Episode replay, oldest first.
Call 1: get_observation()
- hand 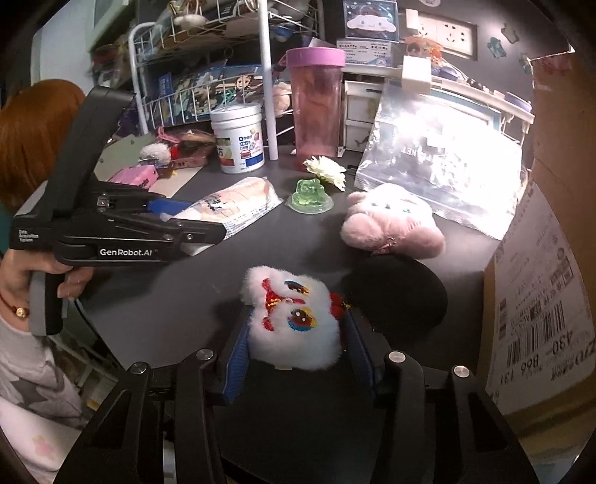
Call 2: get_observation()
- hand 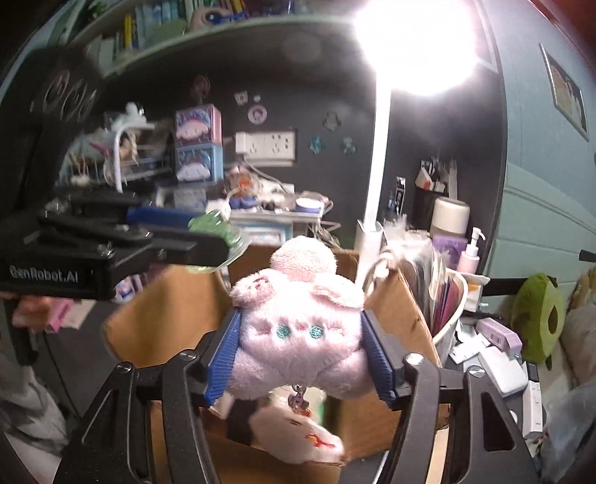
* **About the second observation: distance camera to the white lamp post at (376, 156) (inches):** 15.0
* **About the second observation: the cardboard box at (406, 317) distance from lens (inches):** 5.6
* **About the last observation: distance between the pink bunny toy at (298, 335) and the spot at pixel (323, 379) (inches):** 0.9
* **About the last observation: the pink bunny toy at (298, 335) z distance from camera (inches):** 3.9
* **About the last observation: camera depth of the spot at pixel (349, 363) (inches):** 3.6
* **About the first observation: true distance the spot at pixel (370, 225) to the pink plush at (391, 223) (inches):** 0.6
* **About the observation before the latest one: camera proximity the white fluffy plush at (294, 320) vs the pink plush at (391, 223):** white fluffy plush
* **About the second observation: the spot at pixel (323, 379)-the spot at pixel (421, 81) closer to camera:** spot at pixel (323, 379)
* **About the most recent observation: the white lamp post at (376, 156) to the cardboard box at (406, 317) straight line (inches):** 13.2
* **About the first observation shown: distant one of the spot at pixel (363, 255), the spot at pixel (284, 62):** spot at pixel (284, 62)
